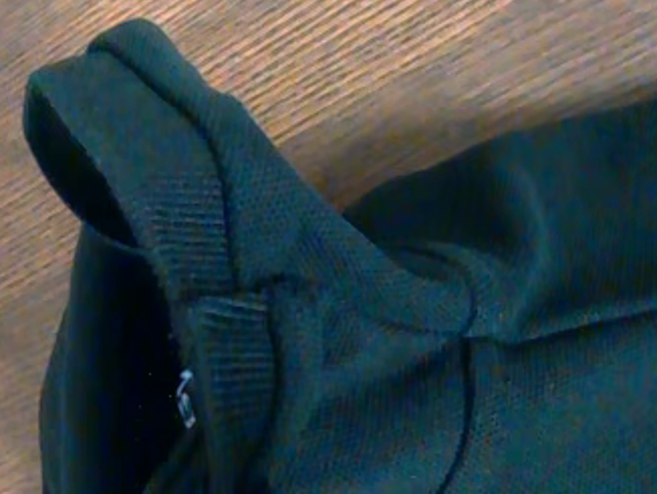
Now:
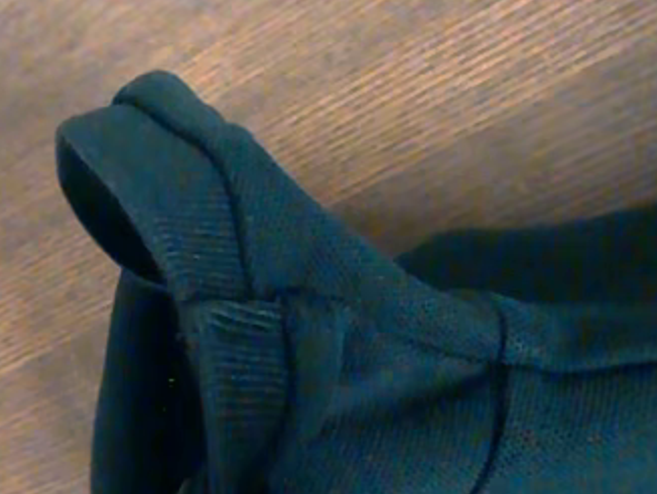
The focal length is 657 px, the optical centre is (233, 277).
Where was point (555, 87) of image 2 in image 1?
[485, 21]
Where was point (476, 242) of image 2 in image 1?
[407, 193]
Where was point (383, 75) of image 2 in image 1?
[303, 14]
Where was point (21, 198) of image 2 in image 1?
out of view
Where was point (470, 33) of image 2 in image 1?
out of view
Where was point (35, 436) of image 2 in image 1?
out of view
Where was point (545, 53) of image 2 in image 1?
out of view
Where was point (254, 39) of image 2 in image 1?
out of view
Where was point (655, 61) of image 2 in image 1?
out of view
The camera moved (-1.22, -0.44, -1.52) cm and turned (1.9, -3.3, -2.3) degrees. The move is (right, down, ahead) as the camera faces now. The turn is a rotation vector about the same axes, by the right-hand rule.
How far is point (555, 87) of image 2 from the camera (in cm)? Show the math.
Match in image 1: (485, 21)
Lens distortion: small
Corrected for the turn = (485, 21) rotated by (-1.9, 3.3, 2.3) degrees = (536, 51)
Disparity in y = 51 - 87 = -36 px
Pixels from centre = 51 - 277 = -226 px
Depth = (focal length * move down - pixels from centre * move ahead) / disparity = (657 * (-0.44) - (-226) * (-1.52)) / (-36) = (-289.08 - 343.52) / (-36) = -632.6 / (-36) = 17.6 cm
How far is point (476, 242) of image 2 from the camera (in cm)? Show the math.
Match in image 1: (407, 193)
Lens distortion: small
Corrected for the turn = (407, 193) rotated by (-1.9, 3.3, 2.3) degrees = (450, 222)
Disparity in x = 450 - 476 = -26 px
Pixels from centre = 450 - 233 = 217 px
Depth = (focal length * move right - pixels from centre * move ahead) / disparity = (657 * (-1.22) - 217 * (-1.52)) / (-26) = (-801.54 - (-329.84)) / (-26) = -471.7 / (-26) = 18.1 cm
